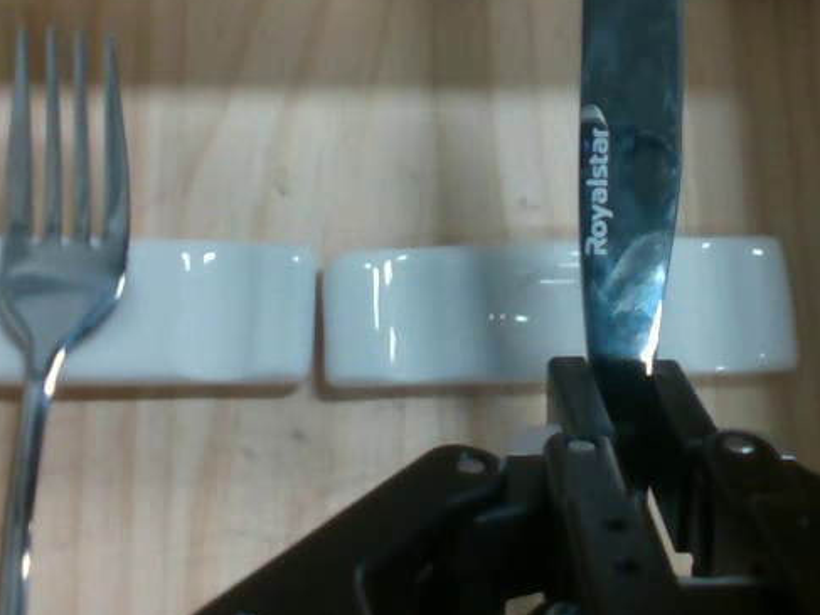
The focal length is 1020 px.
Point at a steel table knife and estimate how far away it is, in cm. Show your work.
Pixel: (632, 150)
Endpoints: (581, 98), (682, 99)
Apparent size = sqrt((682 - 581)^2 + (99 - 98)^2) = 101 px
Actual size ≈ 1.7 cm
Depth = focal length * actual size / apparent size = 1020 * 1.7 / 101 = 17.2 cm
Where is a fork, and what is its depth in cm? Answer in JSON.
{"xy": [61, 267], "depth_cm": 23.3}
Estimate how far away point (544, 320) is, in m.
0.244
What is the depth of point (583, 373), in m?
0.170
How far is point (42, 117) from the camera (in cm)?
25.5
